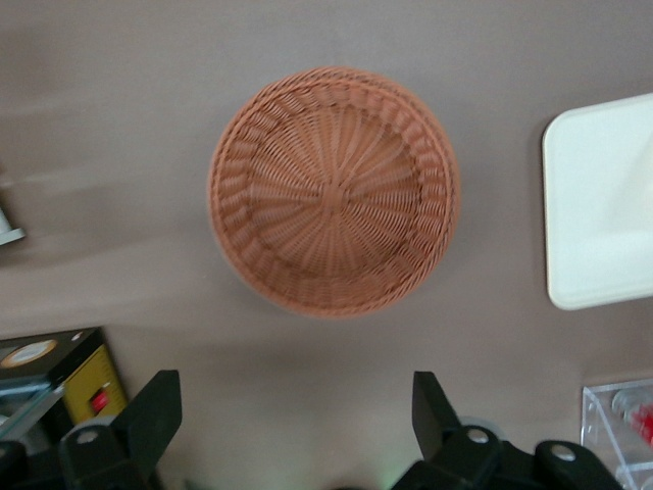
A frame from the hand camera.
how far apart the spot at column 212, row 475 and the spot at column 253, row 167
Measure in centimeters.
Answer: about 51.8 cm
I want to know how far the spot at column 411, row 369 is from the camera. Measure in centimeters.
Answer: about 59.3 cm
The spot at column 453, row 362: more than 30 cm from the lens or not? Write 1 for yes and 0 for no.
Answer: 1
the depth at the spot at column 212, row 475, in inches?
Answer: about 26.0 in
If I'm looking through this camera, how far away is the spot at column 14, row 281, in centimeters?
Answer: about 55.5 cm
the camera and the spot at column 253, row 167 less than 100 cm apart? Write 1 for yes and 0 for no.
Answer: 1
